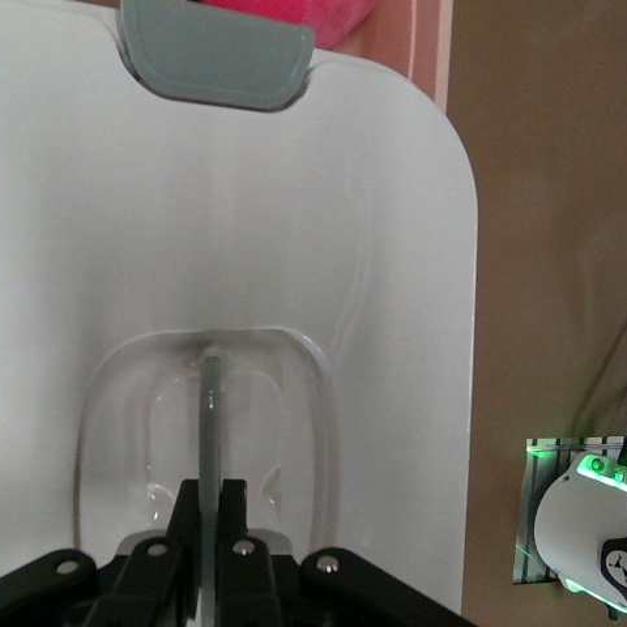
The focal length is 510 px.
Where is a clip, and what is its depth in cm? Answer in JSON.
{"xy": [217, 55], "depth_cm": 17.2}
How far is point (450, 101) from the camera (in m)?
0.58
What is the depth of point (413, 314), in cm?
20.0
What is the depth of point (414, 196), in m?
0.20
